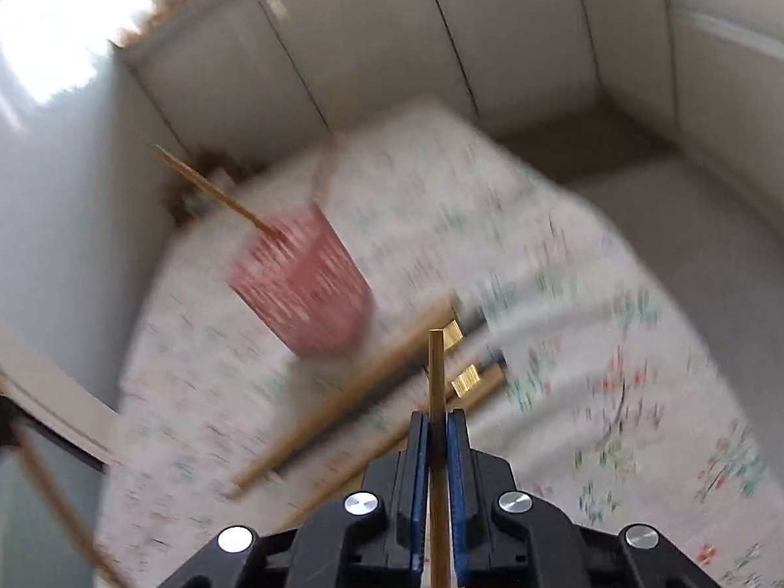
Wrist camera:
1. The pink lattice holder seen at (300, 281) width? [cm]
9.3 cm.
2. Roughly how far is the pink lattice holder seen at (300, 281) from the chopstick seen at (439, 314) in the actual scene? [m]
0.111 m.
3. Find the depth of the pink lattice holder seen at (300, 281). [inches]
11.1 in.
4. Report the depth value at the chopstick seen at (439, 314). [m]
0.322 m.
